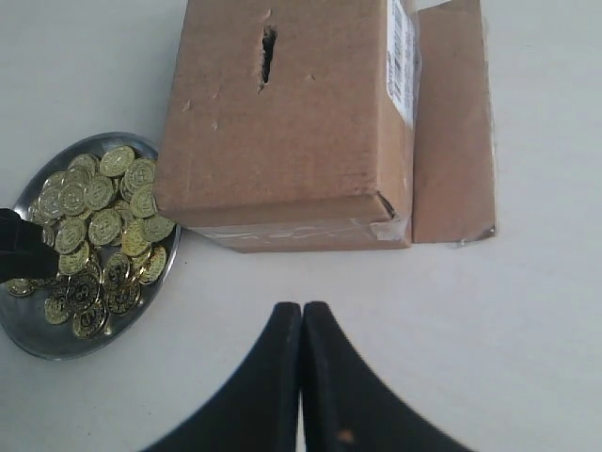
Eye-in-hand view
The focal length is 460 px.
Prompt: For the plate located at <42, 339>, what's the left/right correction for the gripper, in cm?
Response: 21.4cm to the left

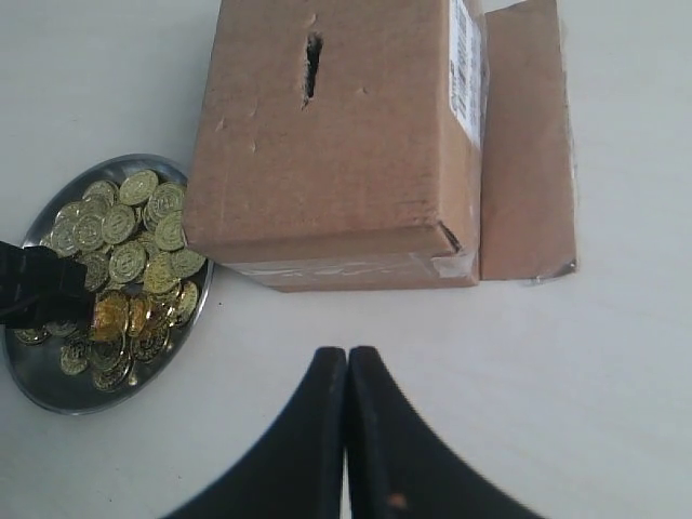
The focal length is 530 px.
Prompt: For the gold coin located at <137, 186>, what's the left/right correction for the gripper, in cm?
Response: 16.3cm to the left

